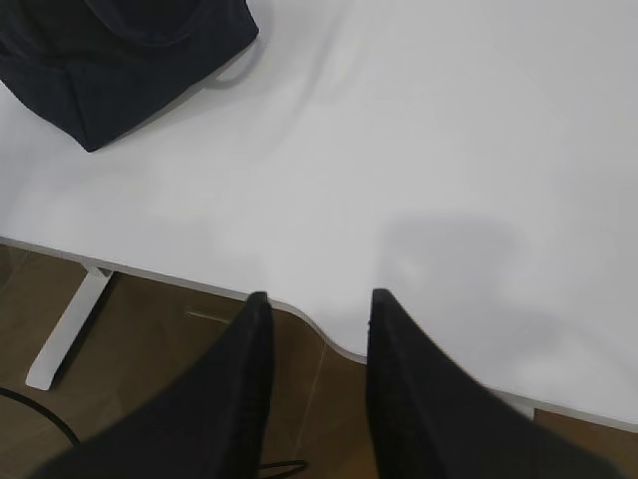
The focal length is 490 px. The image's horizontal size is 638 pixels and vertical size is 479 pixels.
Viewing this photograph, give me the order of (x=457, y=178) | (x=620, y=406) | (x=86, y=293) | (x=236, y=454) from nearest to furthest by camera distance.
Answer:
1. (x=236, y=454)
2. (x=620, y=406)
3. (x=457, y=178)
4. (x=86, y=293)

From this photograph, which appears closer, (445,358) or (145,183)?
(445,358)

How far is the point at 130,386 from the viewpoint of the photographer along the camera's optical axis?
1363 mm

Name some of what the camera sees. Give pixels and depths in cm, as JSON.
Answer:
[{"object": "white table leg", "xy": [65, 330], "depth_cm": 145.2}]

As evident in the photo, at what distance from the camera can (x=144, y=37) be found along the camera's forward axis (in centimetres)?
40.9

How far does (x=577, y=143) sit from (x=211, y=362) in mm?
438

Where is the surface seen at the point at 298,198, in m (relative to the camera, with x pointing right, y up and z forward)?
(-0.020, 0.020, 0.421)

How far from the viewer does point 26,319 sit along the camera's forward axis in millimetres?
1500

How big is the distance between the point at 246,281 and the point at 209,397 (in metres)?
0.308

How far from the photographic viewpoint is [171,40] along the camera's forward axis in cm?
41.4

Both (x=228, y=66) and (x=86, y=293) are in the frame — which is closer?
(x=228, y=66)

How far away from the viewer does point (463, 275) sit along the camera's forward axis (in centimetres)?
37.0

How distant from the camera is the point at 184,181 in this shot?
1.442 ft

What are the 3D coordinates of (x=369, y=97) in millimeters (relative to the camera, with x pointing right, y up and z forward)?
(48, 123, 485)

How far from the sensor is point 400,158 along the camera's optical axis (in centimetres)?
43.9

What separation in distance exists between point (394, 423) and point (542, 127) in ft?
1.396

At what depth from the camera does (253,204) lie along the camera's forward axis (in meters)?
0.421

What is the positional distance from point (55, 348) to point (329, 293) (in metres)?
1.343
